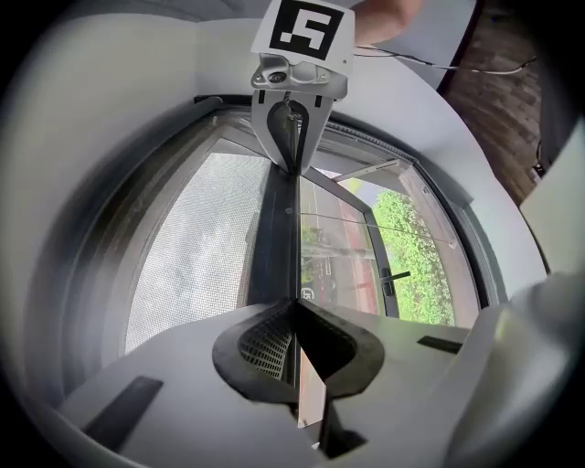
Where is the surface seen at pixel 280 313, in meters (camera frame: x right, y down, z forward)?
(-0.008, 0.053, 0.084)

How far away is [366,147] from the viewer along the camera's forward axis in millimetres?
425

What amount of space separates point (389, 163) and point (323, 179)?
0.989 feet

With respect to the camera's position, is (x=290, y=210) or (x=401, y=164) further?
(x=401, y=164)

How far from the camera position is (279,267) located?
0.401 feet

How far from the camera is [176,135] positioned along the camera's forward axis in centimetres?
18.4

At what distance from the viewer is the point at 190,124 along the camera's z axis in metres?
0.21

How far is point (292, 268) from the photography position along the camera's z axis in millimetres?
124

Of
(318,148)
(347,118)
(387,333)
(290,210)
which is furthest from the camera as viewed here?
(318,148)

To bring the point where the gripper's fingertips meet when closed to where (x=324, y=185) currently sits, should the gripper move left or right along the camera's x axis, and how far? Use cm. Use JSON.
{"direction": "right", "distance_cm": 13.5}

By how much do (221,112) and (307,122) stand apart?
1.156 ft

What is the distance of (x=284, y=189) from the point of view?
156 millimetres

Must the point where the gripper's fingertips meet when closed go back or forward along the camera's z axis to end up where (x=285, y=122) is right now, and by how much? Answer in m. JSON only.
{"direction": "forward", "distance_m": 0.048}

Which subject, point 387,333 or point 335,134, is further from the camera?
point 335,134

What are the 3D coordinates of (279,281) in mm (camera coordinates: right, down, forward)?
(-11, 43, 117)

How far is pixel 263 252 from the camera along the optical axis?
0.12 m

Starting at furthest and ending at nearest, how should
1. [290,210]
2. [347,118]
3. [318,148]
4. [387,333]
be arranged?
[318,148], [347,118], [290,210], [387,333]

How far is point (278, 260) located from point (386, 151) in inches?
22.98

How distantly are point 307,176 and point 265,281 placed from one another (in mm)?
511

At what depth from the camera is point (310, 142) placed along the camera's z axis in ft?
0.48

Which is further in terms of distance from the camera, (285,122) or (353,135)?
(353,135)

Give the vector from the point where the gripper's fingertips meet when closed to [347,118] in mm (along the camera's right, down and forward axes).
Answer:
(181, -442, 257)

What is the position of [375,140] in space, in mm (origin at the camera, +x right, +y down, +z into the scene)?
(298, -333, 394)

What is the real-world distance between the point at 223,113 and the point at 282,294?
486 mm

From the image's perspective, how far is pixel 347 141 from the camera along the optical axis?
1.362ft

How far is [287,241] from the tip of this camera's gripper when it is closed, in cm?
5.2

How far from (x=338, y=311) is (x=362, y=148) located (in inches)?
22.09
